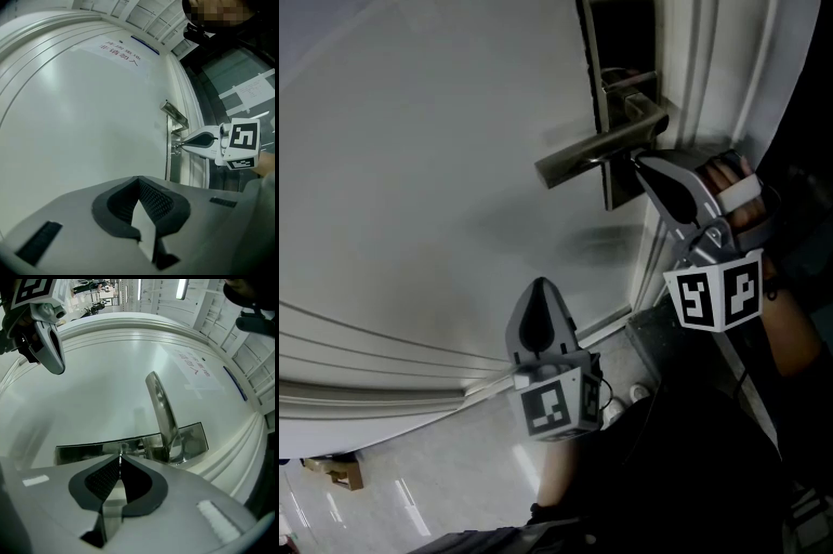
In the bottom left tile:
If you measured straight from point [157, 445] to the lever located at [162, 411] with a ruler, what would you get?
about 0.073 metres

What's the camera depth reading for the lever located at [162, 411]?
about 0.106 metres

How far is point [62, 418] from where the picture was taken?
about 0.138 metres

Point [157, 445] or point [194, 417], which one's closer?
point [157, 445]

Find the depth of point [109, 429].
about 0.149 metres

